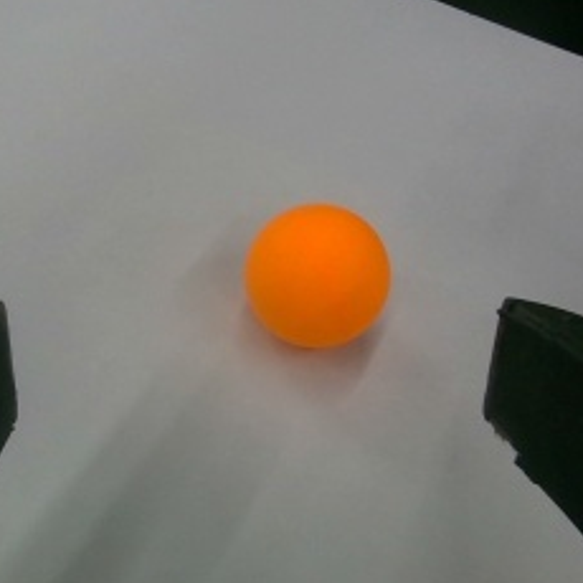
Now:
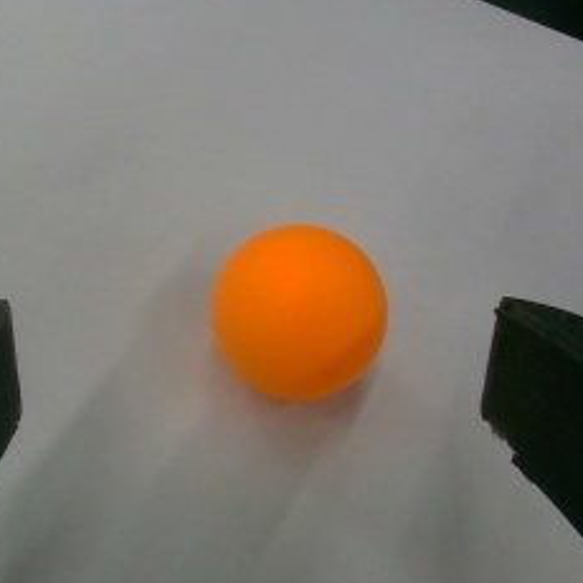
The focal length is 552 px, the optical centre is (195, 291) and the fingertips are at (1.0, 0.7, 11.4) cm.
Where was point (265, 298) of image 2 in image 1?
[289, 263]
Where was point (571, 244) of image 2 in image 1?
[559, 230]
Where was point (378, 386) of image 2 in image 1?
[385, 342]
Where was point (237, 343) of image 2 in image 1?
[265, 302]
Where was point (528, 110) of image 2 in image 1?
[522, 114]
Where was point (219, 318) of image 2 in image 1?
[250, 282]
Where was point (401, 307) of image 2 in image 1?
[405, 277]
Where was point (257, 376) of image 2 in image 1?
[282, 328]
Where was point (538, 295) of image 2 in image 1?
[532, 282]
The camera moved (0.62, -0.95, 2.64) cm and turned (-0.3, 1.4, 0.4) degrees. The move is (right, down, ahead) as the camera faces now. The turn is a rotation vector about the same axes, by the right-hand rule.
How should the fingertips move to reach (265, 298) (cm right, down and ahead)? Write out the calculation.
Same point in image 1: (289, 263)
Lens distortion: small
Without the rotation = (289, 263) rotated by (0.3, -1.4, -0.4) degrees = (275, 260)
Shift in y = 260 − 298 = -38 px
Pixels from centre = 260 − 291 = -31 px
Depth = (focal length × move down − pixels from centre × move ahead) / shift = (552 × (-0.95) − (-31) × 2.64) / (-38) = (-524.4 − (-81.84)) / (-38) = -442.56 / (-38) = 11.6 cm
Right of the camera = (x − centre x) × depth / focal length = (265 − 195) × 11.6 / 552 = 1.5 cm
Down from the camera = (y − centre y) × depth / focal length = (298 − 291) × 11.6 / 552 = 0.1 cm
From the fingertips = (right, down, depth) − fingertips = (1.5, 0.1, 11.6) − (1.0, 0.7, 11.4) = (0.5, -0.6, 0.2) cm
Is that point where the fingertips would close? yes
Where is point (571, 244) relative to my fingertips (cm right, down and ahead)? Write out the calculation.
Same point in image 1: (559, 230)
Lens distortion: small
Without the rotation = (559, 230) rotated by (0.3, -1.4, -0.4) degrees = (540, 226)
Shift in x = 540 − 571 = -31 px
Pixels from centre = 540 − 195 = 345 px
Depth = (focal length × move right − pixels from centre × move ahead) / shift = (552 × 0.62 − 345 × 2.64) / (-31) = (342.24 − 910.8) / (-31) = -568.56 / (-31) = 18.3 cm
Right of the camera ≈ 12.6 cm
Down from the camera ≈ -1.6 cm
From the fingertips = (right, down, depth) − fingertips = (12.6, -1.6, 18.3) − (1.0, 0.7, 11.4) = (11.6, -2.3, 6.9) cm
Is that point where the fingertips would close? no
